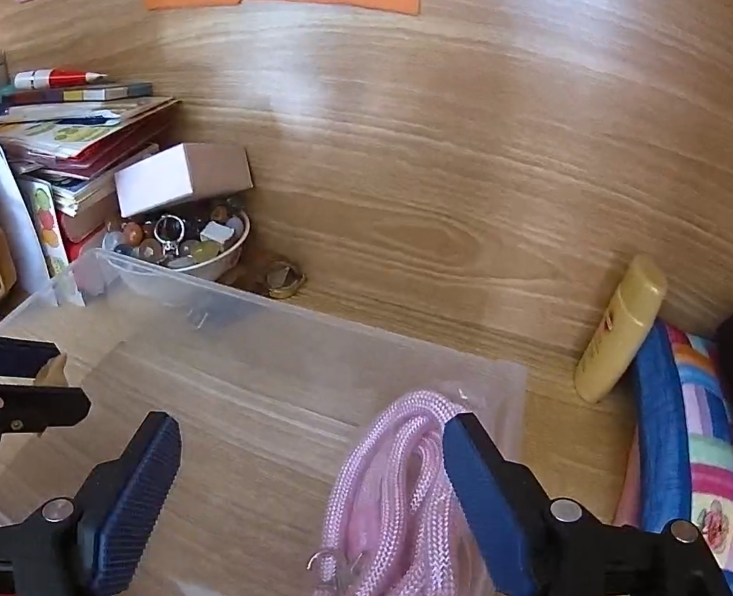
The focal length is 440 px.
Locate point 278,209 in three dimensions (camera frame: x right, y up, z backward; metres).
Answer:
(-0.067, 0.068, -0.331)

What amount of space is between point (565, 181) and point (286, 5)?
0.687ft

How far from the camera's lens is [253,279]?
1.087 ft

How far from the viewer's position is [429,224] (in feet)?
0.99

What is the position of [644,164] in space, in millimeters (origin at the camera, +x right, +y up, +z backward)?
(177, 83, -231)

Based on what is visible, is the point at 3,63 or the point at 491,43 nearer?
the point at 491,43

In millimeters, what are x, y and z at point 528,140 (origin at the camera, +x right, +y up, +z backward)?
(102, 97, -251)

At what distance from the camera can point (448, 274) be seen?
32.0cm

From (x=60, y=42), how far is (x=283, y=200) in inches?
10.66

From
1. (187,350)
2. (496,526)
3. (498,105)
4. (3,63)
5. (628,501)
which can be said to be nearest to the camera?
(496,526)

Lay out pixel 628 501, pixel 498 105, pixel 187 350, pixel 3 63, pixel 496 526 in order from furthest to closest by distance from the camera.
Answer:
pixel 3 63 > pixel 187 350 > pixel 498 105 > pixel 628 501 > pixel 496 526

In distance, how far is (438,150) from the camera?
0.27 m

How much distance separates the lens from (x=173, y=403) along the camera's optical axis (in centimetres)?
24.6

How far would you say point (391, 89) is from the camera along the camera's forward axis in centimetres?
25.8

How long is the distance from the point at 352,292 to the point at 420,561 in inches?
9.17

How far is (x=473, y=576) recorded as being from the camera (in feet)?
0.40

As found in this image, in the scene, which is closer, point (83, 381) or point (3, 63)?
point (83, 381)

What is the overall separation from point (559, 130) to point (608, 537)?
237 millimetres

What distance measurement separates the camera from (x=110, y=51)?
11.24 inches

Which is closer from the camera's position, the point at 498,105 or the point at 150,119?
the point at 498,105

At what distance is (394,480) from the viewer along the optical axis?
0.611 feet

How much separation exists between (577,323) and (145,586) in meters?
0.32

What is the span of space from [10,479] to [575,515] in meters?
0.27
